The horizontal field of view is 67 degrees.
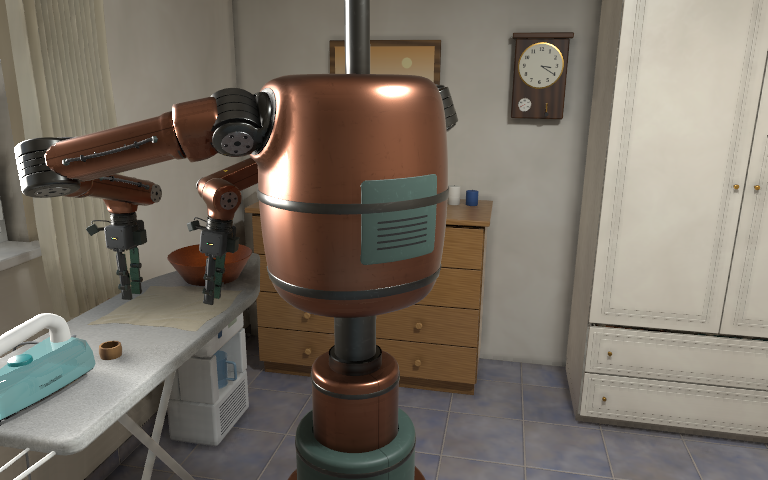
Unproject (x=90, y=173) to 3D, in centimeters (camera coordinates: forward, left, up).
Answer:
(111.5, 56.0, 12.7)

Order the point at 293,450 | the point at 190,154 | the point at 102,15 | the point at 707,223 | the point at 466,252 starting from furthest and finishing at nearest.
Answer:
1. the point at 466,252
2. the point at 293,450
3. the point at 707,223
4. the point at 102,15
5. the point at 190,154

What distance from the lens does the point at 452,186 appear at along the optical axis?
9.302 feet

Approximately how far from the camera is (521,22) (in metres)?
2.731

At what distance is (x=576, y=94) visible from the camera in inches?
108.77

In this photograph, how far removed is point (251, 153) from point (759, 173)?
6.343 ft

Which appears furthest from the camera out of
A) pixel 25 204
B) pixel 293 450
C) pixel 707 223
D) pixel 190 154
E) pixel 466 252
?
pixel 466 252

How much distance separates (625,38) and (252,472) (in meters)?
2.154

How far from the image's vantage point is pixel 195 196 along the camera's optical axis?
2.751 meters

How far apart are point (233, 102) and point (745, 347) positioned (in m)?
2.226

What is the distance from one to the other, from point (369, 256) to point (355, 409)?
39.5 cm

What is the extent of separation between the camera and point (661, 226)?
2.275 m

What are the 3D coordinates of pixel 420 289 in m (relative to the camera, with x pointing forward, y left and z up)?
(1.224, -0.077, -0.104)

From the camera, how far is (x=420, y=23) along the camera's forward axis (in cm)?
282.4

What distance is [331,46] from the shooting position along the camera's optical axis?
2918 millimetres

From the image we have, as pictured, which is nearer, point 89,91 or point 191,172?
point 89,91

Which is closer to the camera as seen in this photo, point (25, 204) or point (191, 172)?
point (25, 204)

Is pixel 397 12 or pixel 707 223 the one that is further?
pixel 397 12

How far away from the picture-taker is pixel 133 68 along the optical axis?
2.240m

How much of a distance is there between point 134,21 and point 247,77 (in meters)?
0.874

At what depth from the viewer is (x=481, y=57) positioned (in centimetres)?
280.7

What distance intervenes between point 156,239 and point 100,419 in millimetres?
1514

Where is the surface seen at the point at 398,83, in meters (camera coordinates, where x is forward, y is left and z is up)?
(1.096, -0.027, 0.294)
